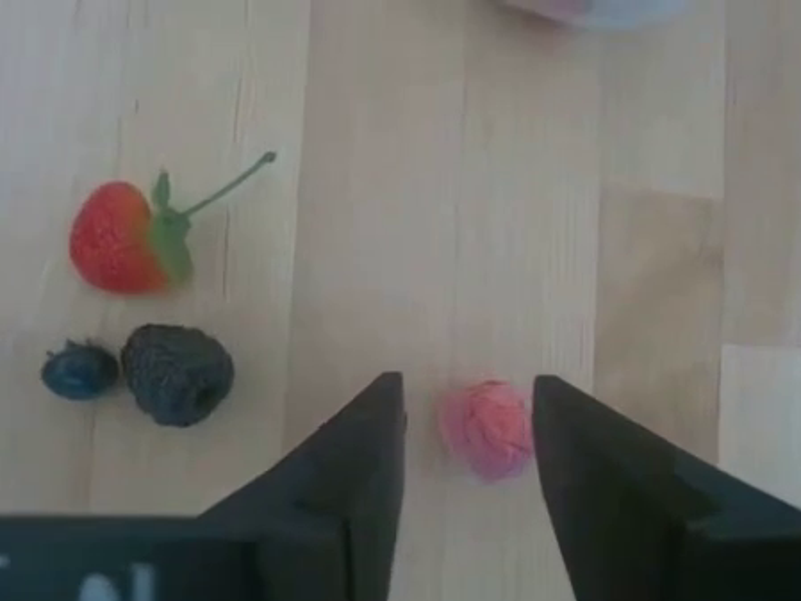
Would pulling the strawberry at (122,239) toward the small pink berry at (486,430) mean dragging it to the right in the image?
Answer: yes
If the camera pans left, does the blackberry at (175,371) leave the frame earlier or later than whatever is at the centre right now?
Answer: later
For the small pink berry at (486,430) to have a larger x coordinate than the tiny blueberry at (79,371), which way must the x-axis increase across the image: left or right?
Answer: right
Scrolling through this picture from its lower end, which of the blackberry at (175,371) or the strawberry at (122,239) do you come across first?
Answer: the blackberry
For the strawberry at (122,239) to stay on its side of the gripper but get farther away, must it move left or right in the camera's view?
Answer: left
